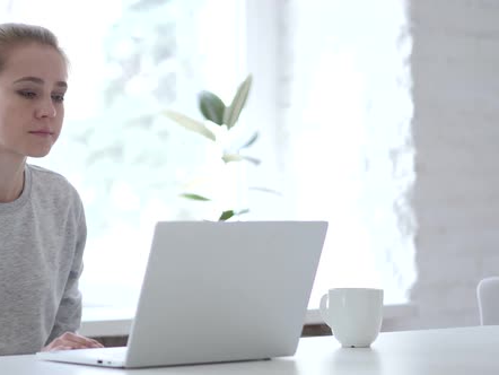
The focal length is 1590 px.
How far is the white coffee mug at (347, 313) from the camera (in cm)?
244.0
